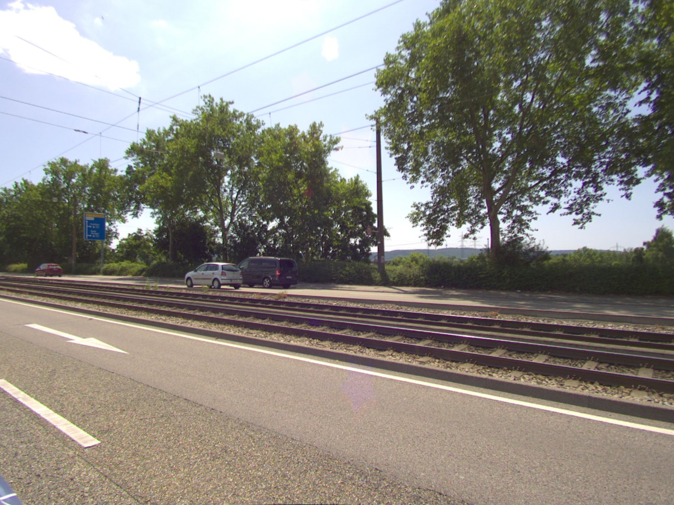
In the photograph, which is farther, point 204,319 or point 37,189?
point 37,189

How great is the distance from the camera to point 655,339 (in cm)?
882

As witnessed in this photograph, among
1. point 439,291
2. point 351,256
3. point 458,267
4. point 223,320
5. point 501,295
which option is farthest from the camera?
point 351,256

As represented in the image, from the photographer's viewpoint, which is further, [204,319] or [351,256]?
[351,256]

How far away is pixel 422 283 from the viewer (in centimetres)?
2679

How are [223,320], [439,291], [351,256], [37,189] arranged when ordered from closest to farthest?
1. [223,320]
2. [439,291]
3. [351,256]
4. [37,189]

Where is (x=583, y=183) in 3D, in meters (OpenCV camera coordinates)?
(14.13, -3.88, 25.27)

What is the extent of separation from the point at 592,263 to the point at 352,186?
17318mm

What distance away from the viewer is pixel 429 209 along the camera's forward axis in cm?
2903

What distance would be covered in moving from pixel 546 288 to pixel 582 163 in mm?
6862

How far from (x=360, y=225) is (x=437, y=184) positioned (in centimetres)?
1311

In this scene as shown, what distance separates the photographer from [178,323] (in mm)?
10225

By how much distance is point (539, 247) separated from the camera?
977 inches

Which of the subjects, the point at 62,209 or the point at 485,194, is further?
the point at 62,209

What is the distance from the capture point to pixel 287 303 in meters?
15.8

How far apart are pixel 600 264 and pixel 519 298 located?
5664 mm

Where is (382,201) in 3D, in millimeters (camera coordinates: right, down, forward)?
(3076, -3430, 29266)

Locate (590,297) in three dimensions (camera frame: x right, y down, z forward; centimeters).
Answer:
(1161, 202, 2026)

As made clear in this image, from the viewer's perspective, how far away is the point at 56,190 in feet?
192

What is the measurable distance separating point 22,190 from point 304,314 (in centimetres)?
6193

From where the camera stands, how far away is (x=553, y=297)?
806 inches

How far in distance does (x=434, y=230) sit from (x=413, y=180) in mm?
5290

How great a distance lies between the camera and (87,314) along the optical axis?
11.8 meters
